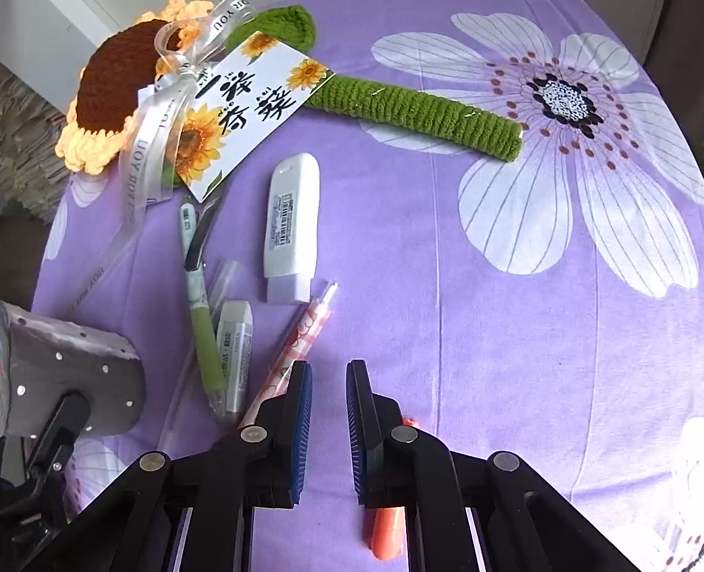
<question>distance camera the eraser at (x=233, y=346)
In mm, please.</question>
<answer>The distance between the lens and the eraser at (x=233, y=346) is 153 mm.</answer>
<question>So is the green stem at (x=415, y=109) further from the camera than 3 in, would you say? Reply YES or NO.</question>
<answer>YES</answer>
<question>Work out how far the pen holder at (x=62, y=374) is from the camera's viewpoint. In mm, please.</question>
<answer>The z-distance from the camera to the pen holder at (x=62, y=374) is 110 mm.</answer>
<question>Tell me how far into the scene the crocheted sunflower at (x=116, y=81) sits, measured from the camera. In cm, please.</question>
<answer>The z-distance from the camera to the crocheted sunflower at (x=116, y=81) is 18.4 cm.</answer>
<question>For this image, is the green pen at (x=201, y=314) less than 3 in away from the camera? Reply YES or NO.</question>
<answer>NO</answer>
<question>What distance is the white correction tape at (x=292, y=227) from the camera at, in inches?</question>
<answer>The z-distance from the camera to the white correction tape at (x=292, y=227) is 6.0 in.</answer>
